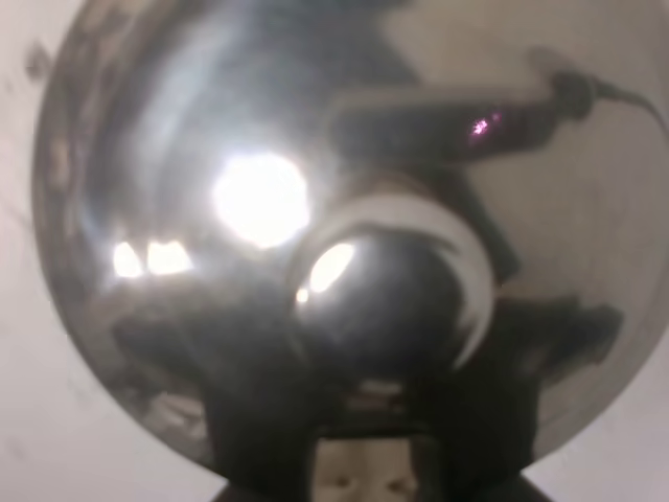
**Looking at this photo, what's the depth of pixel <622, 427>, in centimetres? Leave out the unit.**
28.4

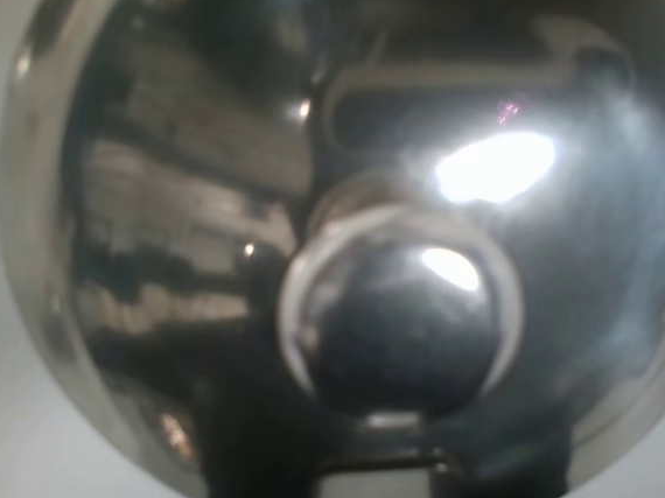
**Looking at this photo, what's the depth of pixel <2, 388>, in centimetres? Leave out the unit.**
19.3

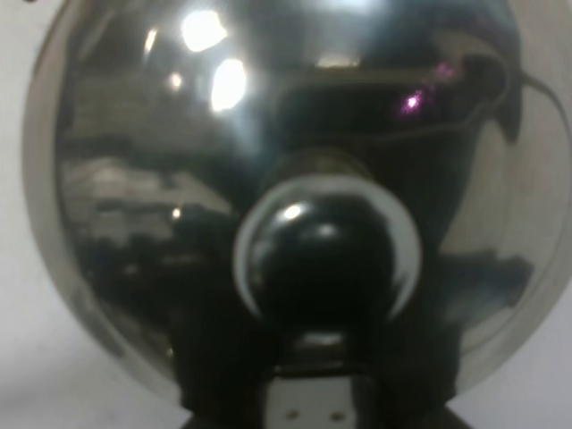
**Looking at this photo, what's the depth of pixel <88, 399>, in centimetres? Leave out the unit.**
16.7

